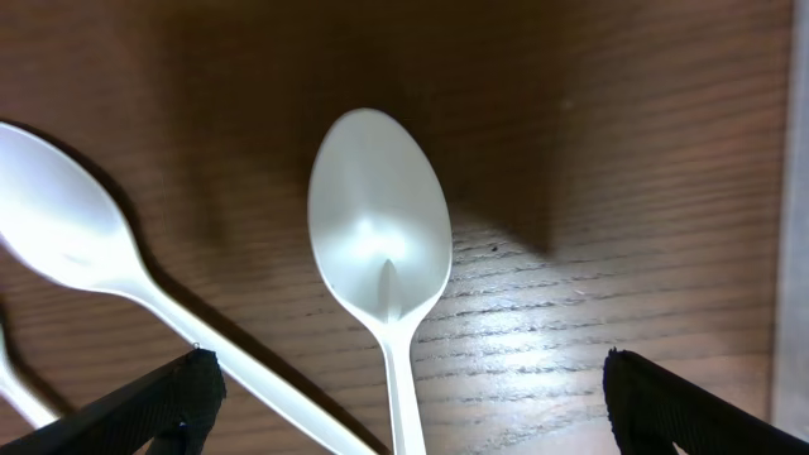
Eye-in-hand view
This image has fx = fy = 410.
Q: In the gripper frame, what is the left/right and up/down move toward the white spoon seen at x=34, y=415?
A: 5.1 in left; 2.0 in down
